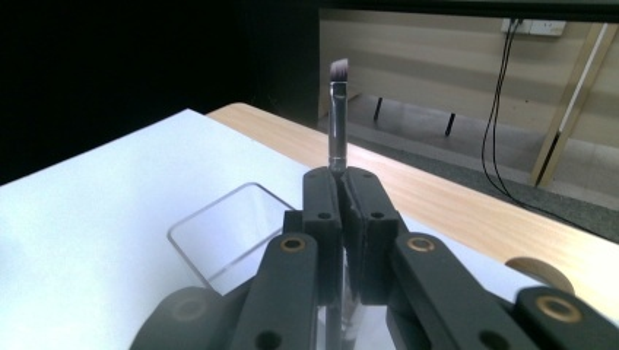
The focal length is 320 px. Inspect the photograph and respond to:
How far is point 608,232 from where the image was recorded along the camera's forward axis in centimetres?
107.5

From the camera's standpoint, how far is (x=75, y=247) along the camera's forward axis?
1.022 feet

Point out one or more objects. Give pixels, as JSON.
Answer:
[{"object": "makeup brush", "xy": [337, 117]}]

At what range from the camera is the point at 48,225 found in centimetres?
34.2

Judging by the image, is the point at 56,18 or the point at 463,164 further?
the point at 463,164

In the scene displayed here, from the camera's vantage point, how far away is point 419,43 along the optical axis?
1.279 m

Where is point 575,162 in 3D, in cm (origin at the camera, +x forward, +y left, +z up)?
(135.3, -114.9, 5.0)

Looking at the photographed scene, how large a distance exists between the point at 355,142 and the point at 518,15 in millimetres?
1033

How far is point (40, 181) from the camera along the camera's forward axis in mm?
416

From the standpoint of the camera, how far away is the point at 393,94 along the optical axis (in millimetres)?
1487

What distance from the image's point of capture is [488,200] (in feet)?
1.119

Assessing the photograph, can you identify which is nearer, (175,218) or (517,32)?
(175,218)

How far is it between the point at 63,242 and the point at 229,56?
2.506 feet

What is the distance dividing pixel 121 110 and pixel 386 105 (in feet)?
5.178

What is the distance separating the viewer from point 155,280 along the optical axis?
0.270 meters

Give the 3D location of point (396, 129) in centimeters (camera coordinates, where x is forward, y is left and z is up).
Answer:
(176.4, -48.6, 25.1)

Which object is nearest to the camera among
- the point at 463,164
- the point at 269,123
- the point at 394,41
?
the point at 269,123

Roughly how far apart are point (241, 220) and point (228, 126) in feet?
1.220
